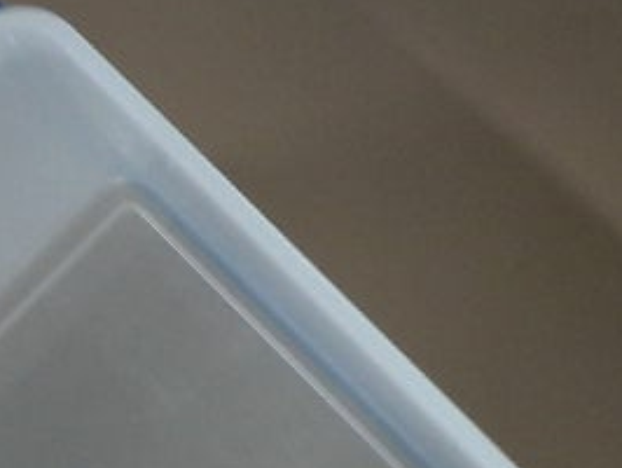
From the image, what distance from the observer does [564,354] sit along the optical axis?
0.968 ft

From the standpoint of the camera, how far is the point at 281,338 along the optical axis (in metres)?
0.298

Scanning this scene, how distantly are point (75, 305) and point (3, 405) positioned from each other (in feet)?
0.102

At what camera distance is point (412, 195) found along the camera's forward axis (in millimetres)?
303

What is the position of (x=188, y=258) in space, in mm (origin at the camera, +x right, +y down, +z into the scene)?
(-33, 6, 302)

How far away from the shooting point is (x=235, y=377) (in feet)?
0.974

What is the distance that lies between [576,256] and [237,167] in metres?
0.097

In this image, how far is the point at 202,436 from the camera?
0.968 feet

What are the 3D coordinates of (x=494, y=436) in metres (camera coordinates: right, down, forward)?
(0.049, 0.053, 0.292)

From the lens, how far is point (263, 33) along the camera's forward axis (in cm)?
31.1

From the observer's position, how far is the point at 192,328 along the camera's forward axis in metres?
0.299

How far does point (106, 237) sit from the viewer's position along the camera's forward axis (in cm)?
30.4

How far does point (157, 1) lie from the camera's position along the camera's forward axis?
313 millimetres

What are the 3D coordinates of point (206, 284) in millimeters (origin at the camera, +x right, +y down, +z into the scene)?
(-28, 13, 301)

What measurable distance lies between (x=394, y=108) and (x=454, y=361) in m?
0.072

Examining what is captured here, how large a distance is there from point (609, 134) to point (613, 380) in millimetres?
68

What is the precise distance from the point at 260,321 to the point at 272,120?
2.20 inches

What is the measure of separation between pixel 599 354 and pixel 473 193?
55 millimetres
